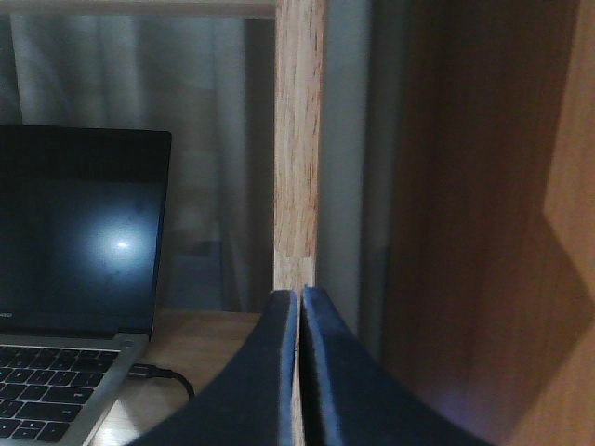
- Determine whether the spot at [529, 291] is positioned at a distance of less than 13 cm from the camera. (yes/no)
- no
- How long would a straight line from the laptop at [75, 233] to the spot at [263, 173] be? Answer in a sentence.
- A straight line from the laptop at [75, 233] to the spot at [263, 173] would be 23.1 cm long.
- So how far is the spot at [311, 403] from the spot at [214, 368]? Answer in a sentence.
- A string stretched from the spot at [311, 403] to the spot at [214, 368] would measure 38.2 cm.
